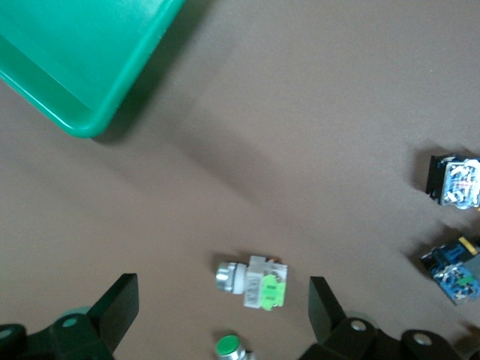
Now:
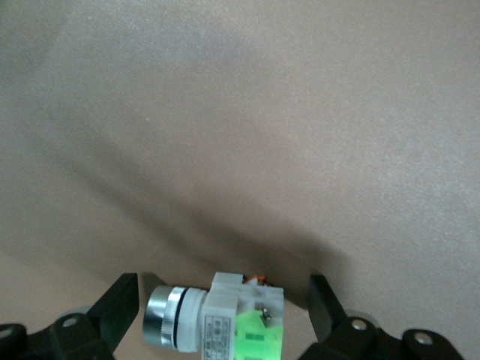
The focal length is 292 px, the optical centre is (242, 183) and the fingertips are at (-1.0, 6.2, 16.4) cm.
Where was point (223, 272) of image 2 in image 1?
[256, 256]
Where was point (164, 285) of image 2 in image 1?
[225, 261]
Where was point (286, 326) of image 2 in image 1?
[287, 284]
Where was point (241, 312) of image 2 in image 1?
[265, 275]
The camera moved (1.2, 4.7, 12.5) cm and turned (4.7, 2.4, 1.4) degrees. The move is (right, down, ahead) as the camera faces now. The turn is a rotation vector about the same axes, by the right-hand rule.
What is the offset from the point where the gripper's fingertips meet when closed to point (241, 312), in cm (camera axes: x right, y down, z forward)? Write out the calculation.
Same point in image 1: (265, 275)
Lens distortion: small
Without the rotation = (265, 275) rotated by (-4.7, -2.4, -1.4) degrees = (256, 301)
Shift in x = 256 - 241 = 15 px
Pixels from centre = 256 - 242 = 14 px
Depth = (focal length · move right - pixels from centre · move ahead) / shift = (292 · 1.2 - 14 · 12.5) / 15 = (350.4 - 175) / 15 = 175.4 / 15 = 11.7 cm
Right of the camera = (x - centre x) · depth / focal length = (241 - 242) · 11.7 / 292 = 0.0 cm
Down from the camera = (y - centre y) · depth / focal length = (312 - 183) · 11.7 / 292 = 5.2 cm
From the fingertips = (right, down, depth) - fingertips = (0.0, 5.2, 11.7) - (-1.0, 6.2, 16.4) = (1.0, -1.0, -4.7) cm
Would closing now pinch that exact spot? maybe
